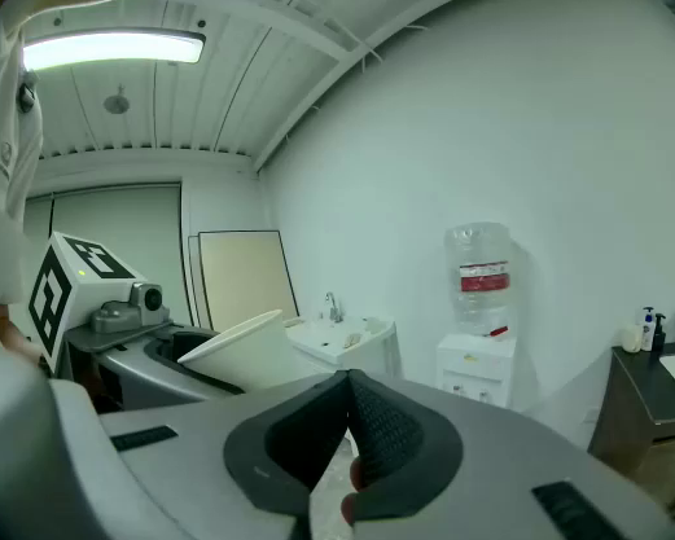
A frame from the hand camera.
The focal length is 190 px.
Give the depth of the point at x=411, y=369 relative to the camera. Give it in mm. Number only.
1131
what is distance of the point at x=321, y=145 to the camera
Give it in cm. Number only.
158.0
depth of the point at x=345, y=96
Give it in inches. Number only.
51.6
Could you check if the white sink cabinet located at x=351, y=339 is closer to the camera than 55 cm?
No
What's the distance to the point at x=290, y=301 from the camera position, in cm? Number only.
217.7
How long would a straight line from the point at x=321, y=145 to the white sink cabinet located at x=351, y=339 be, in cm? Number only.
160.9
